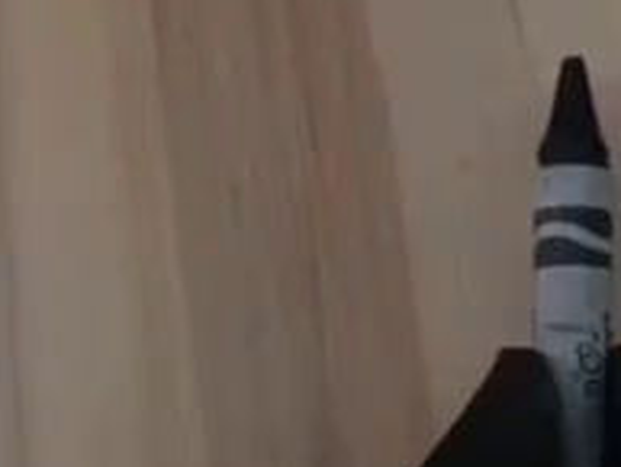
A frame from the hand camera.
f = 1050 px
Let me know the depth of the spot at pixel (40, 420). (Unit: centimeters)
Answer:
11.2
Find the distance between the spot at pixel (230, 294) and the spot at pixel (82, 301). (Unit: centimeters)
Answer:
1.6
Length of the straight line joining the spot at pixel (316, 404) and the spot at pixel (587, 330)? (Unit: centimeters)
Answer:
2.8
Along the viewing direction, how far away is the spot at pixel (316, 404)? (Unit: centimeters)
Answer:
10.2
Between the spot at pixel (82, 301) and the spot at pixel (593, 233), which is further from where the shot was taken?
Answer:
spot at pixel (82, 301)
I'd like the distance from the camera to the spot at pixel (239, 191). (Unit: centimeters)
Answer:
10.9
